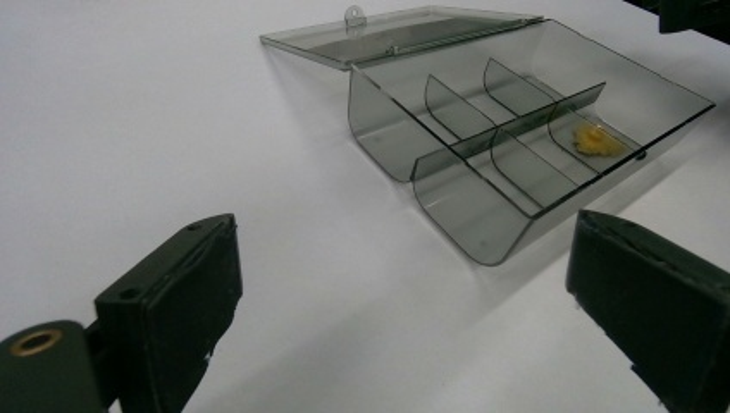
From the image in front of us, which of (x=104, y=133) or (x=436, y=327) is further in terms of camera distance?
(x=104, y=133)

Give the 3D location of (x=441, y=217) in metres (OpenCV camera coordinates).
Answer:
(0.037, 0.005, 0.183)

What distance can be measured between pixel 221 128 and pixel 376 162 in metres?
0.093

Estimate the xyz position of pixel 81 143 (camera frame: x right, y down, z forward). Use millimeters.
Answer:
(-151, -34, 197)

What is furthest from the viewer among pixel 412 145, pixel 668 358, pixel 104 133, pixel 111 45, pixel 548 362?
pixel 111 45

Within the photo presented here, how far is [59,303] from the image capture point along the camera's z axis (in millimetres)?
142

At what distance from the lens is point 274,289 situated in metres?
0.156

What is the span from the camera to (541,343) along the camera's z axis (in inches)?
6.12

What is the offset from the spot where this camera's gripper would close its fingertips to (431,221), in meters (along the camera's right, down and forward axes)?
(0.024, 0.000, 0.078)

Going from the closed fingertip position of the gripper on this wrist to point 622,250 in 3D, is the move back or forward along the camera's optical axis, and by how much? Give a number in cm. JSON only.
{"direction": "back", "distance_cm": 4.5}

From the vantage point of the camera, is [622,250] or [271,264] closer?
[622,250]

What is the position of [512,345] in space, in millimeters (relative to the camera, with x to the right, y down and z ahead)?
(60, 57, 153)

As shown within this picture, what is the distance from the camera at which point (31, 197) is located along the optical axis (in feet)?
0.562

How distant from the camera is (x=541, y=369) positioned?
5.83 inches

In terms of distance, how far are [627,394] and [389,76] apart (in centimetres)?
18.9

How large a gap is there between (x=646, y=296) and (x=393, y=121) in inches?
5.42

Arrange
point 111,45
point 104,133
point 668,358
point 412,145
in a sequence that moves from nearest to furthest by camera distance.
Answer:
point 668,358, point 412,145, point 104,133, point 111,45

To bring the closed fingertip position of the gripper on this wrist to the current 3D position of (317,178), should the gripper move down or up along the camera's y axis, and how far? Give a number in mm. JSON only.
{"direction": "up", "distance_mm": 23}

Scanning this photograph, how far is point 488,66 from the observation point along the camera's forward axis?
26.9 cm

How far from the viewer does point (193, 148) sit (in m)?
0.205

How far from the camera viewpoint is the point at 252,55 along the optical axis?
0.901 ft

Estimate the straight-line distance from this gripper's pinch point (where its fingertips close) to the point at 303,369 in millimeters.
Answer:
66

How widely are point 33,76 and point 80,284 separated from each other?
16.5 centimetres

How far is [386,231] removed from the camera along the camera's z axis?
184 millimetres

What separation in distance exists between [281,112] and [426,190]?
0.359 feet

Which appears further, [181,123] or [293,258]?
[181,123]
